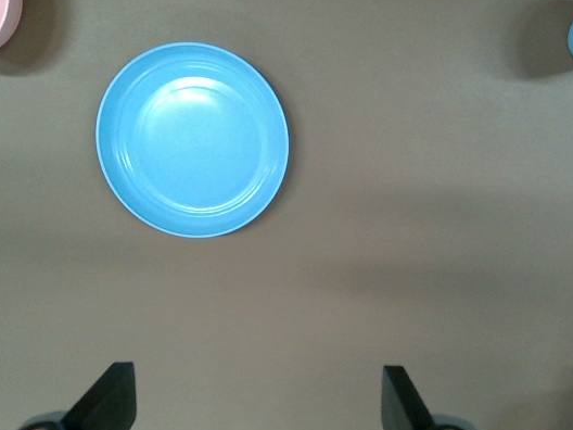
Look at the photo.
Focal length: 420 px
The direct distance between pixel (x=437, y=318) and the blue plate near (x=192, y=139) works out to thirty-five centimetres.
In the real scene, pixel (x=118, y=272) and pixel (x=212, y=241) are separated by twelve centimetres, point to point.
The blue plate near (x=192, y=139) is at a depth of forty-five centimetres.
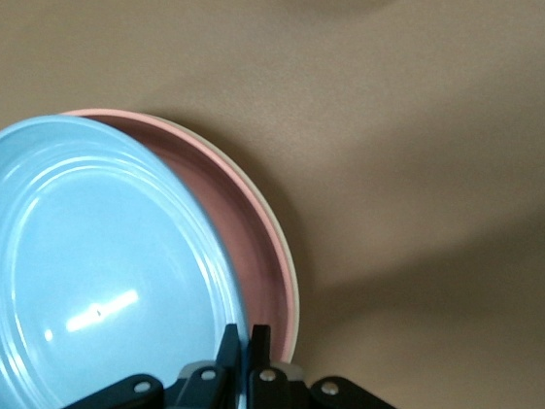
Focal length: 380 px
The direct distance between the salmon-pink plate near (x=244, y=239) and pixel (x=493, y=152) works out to twelve centimetres.
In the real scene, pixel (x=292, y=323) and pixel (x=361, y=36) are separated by fourteen centimetres, point to point.
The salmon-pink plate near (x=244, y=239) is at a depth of seventeen centimetres.
